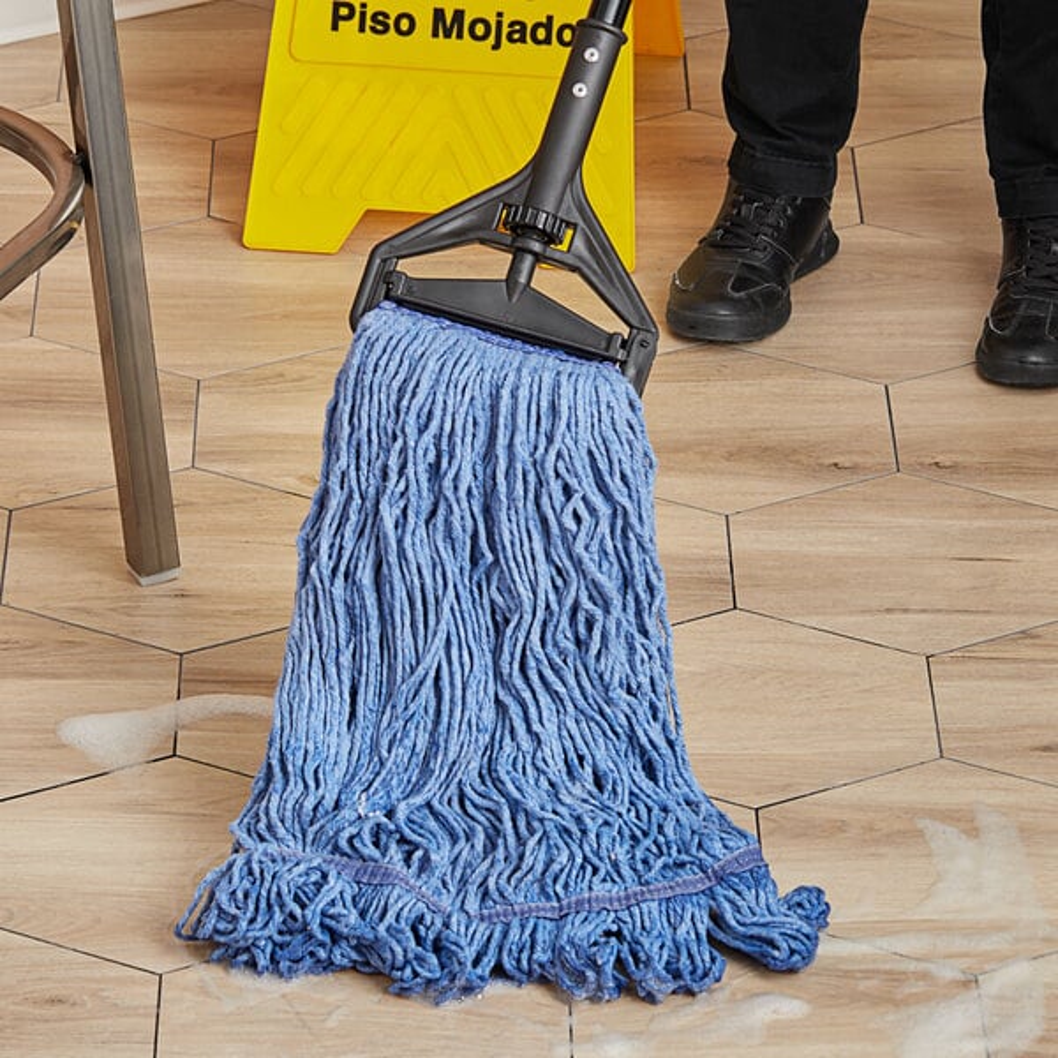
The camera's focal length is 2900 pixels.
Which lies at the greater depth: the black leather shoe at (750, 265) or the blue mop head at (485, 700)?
The black leather shoe is the farther one.
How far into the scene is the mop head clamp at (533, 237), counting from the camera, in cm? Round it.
It's about 170 cm away.
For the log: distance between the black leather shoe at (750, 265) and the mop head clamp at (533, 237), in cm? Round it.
I'd say 74 cm.
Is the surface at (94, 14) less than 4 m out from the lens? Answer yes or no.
Yes
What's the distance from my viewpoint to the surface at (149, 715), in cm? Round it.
I'd estimate 194 cm.
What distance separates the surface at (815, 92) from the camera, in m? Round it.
The depth is 2.41 m.
